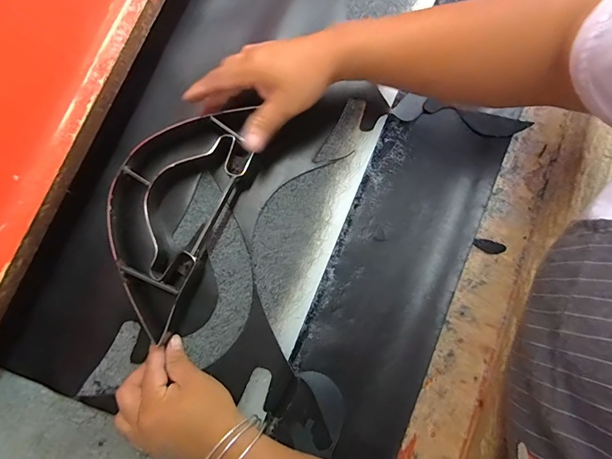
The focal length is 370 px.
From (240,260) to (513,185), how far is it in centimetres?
31.7

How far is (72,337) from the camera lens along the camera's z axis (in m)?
0.387

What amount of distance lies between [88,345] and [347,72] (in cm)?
38.1

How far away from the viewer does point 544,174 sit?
41.9 centimetres

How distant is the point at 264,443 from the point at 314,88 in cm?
32.0

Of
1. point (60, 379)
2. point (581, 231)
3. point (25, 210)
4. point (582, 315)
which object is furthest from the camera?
point (60, 379)

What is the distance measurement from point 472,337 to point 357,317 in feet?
0.397

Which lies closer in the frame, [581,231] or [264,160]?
[581,231]

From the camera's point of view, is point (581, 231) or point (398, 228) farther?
point (398, 228)

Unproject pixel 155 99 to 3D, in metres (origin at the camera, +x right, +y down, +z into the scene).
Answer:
(-0.180, -0.155, 0.440)

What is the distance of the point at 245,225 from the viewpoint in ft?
1.301

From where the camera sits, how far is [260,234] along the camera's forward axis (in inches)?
15.56

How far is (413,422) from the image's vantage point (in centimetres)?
38.2

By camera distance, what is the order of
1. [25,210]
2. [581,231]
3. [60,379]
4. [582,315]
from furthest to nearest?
1. [60,379]
2. [25,210]
3. [581,231]
4. [582,315]

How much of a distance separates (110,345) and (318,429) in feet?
0.779

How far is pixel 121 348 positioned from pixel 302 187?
0.825 feet

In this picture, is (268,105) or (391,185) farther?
(391,185)

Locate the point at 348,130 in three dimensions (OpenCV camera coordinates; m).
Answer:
(0.047, -0.111, 0.412)

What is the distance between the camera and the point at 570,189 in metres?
0.388

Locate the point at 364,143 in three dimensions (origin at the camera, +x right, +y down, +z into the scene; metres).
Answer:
(0.065, -0.096, 0.410)

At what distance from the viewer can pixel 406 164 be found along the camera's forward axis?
441 millimetres

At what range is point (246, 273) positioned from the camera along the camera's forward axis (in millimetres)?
389

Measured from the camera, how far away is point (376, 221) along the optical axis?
43.1cm
